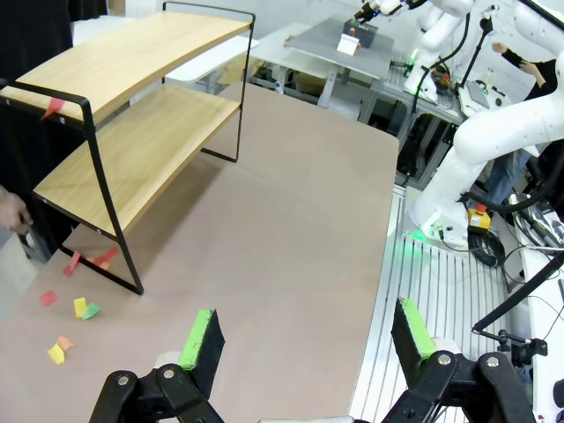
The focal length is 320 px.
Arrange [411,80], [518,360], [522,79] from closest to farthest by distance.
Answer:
[518,360]
[411,80]
[522,79]

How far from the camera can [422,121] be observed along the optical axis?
2387 mm

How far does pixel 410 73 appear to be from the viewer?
194.2 cm

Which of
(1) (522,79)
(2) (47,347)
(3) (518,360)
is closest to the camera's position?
(2) (47,347)

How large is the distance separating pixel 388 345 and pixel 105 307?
0.594 meters

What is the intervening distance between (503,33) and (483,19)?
114.4 cm

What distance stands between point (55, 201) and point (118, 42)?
258 millimetres

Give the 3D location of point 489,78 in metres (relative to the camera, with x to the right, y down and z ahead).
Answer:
(1.788, -1.203, 2.208)

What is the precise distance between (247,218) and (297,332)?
0.257 meters

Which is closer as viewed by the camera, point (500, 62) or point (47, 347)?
point (47, 347)

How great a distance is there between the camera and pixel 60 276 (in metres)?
0.481

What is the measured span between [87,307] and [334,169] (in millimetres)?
653

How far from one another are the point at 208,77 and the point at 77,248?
0.987 meters

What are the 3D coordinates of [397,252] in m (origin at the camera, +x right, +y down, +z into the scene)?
(0.321, 0.101, 0.866)

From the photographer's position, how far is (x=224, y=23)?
492 millimetres

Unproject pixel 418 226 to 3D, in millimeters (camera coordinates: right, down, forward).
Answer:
(413, 32, 934)

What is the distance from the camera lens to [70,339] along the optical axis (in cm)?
41.4

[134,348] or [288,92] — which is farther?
[288,92]

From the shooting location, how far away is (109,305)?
474 millimetres

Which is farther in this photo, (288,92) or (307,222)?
(288,92)

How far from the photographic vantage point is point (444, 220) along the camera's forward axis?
0.881m

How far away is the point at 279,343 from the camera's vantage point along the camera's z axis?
49.7 centimetres

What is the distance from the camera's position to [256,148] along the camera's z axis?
2.676 feet
